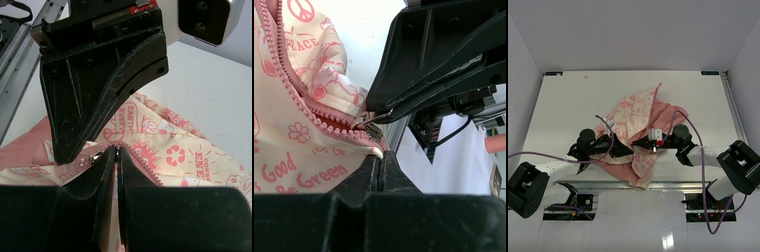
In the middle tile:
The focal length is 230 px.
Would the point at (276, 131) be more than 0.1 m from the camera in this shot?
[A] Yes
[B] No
[A]
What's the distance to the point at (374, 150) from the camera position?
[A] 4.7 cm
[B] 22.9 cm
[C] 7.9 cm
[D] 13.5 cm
[D]
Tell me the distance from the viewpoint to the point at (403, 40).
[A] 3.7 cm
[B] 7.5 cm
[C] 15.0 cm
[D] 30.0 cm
[C]
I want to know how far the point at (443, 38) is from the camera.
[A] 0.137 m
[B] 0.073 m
[A]
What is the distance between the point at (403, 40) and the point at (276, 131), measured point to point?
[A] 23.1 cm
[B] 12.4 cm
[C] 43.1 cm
[B]
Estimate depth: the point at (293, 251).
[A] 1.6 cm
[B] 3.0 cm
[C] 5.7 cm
[B]
